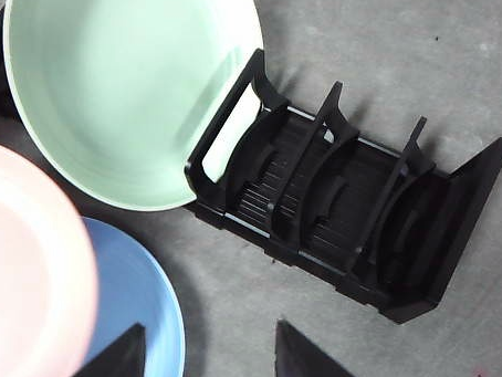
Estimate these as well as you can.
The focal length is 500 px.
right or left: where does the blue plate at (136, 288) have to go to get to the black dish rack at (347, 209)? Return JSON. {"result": "right"}
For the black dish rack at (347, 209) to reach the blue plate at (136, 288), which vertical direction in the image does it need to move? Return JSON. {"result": "down"}
